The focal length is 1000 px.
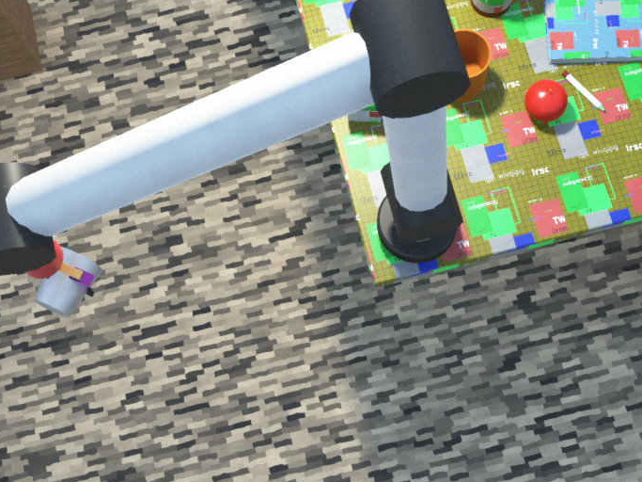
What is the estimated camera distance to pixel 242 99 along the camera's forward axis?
101.6 centimetres

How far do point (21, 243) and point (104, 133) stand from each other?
1483mm

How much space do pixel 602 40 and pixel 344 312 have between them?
3.251ft

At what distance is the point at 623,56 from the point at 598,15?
0.08 metres

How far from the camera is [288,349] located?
93.63 inches

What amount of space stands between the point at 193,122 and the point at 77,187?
0.16 m

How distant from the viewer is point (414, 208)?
54.64 inches

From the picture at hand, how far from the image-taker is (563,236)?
5.167 ft

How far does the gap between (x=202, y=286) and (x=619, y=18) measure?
1201 millimetres

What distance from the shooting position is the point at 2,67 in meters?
2.54

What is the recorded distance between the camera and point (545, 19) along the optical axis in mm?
1676

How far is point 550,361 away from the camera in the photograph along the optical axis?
2.35 m

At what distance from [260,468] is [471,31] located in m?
1.18

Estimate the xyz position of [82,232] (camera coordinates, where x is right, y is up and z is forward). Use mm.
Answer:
(-593, 22, 2483)

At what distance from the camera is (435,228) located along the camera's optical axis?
143.4cm

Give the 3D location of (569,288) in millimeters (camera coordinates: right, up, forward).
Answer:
(591, -113, 2390)

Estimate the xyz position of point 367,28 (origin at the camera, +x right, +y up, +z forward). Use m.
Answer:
(0.045, 0.204, 0.964)

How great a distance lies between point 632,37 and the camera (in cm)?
164.1
